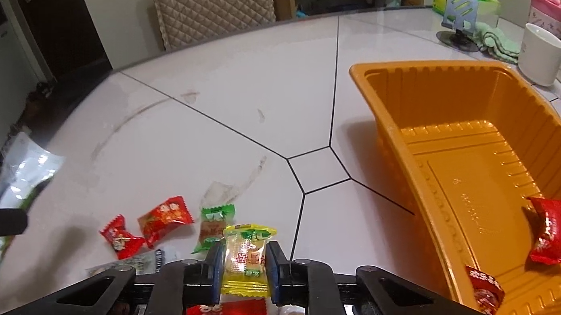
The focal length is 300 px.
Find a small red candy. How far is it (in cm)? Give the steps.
Position in the image: (169, 214)
Endpoints: (156, 206), (171, 231)
Apparent span = sqrt((171 - 156)**2 + (231 - 206)**2) = 29 px
Real span ~ 2.3 cm
Distance from the camera = focal length * real span / apparent span = 300 * 2.3 / 29 = 23.8 cm
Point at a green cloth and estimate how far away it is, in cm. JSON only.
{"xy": [483, 34], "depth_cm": 35.6}
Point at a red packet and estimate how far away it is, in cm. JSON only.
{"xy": [124, 243], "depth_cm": 22.8}
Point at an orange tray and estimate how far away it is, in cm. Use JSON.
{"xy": [472, 142], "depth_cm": 24.9}
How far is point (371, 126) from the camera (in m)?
0.293
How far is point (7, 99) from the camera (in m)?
1.887
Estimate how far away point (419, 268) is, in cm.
18.7
